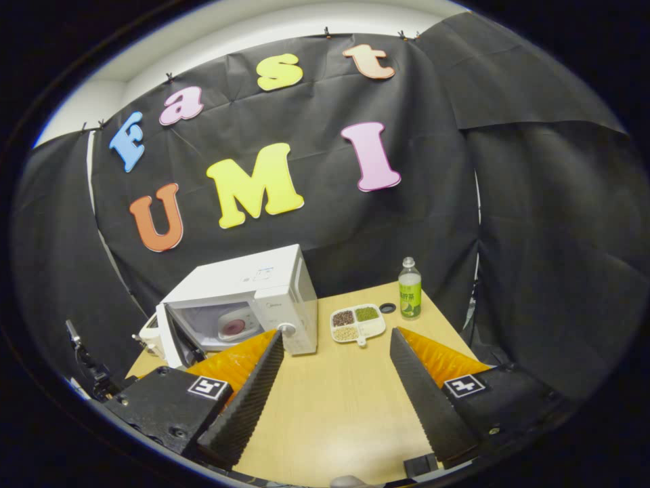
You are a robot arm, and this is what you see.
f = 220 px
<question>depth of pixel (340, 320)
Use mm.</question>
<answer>629mm</answer>
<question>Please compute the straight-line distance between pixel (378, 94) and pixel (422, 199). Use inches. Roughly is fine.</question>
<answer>21in</answer>
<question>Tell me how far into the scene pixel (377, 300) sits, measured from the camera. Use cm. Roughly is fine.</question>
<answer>70cm</answer>
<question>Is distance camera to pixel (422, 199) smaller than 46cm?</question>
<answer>nope</answer>
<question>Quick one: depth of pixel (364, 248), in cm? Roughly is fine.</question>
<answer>88cm</answer>
